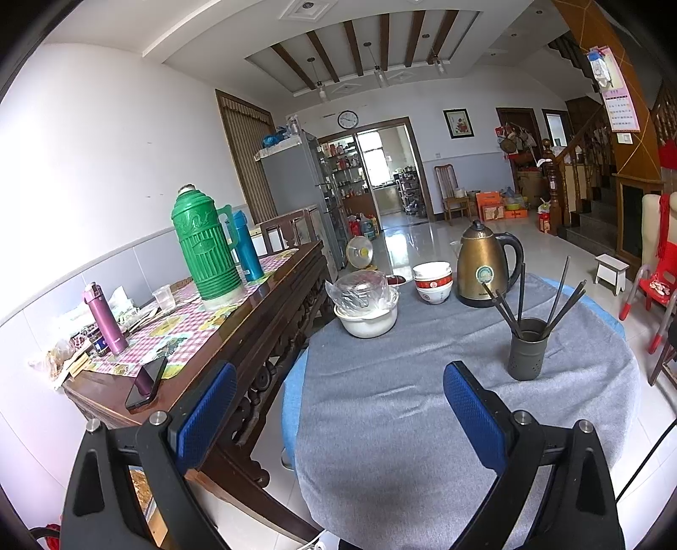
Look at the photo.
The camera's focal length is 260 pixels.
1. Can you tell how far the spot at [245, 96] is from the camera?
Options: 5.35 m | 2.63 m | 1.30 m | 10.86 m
2.63 m
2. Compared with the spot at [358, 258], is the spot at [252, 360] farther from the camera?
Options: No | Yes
No
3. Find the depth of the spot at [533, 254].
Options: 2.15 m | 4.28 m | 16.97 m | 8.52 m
2.15 m
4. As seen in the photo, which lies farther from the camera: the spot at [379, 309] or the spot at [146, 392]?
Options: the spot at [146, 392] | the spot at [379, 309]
the spot at [379, 309]
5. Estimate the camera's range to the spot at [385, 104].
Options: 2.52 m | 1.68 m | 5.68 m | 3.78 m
3.78 m
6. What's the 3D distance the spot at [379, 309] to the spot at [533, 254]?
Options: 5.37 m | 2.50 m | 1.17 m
2.50 m
